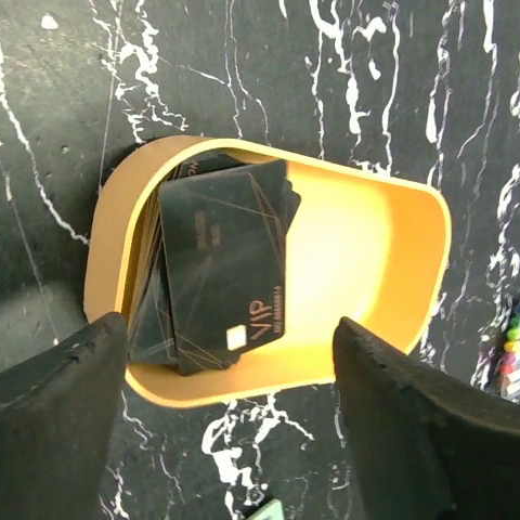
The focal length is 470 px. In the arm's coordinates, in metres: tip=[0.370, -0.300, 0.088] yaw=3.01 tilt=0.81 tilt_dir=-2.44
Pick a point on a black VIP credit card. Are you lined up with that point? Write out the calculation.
Black VIP credit card: pixel (225, 213)
Spot straight below the gripper: (170, 285)
Gap right in the picture ≈ 0.022 m
Gap up in the picture ≈ 0.026 m
Picture right, in the arm's axes = (cos(yaw), sin(yaw)) = (cos(3.01), sin(3.01)) = (-0.991, 0.131)
Picture up, in the arm's axes = (-sin(yaw), cos(yaw)) = (-0.131, -0.991)
Move = gap right * picture right + gap up * picture up = 0.022 * (-0.991, 0.131) + 0.026 * (-0.131, -0.991) = (-0.025, -0.023) m
Goal = tip + move = (0.370, -0.300) + (-0.025, -0.023) = (0.345, -0.323) m
Distance to move = sqrt((-0.025)^2 + (-0.023)^2) = 0.034 m
Lined up (within 0.02 m)? 0.034 >= 0.02, so no
